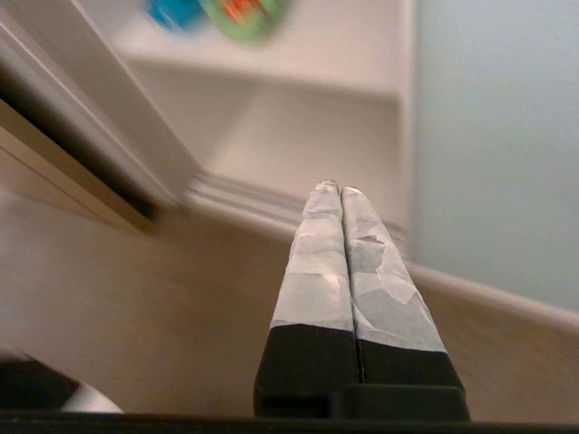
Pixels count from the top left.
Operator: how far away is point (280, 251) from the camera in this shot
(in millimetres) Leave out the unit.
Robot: 1105
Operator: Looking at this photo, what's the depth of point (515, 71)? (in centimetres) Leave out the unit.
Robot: 35.8
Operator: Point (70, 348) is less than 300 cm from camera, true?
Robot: yes
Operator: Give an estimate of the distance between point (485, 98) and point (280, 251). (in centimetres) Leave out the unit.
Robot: 77.6
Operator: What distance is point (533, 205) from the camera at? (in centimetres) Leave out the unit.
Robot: 51.3
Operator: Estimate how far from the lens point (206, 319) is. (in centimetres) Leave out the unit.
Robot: 106.5
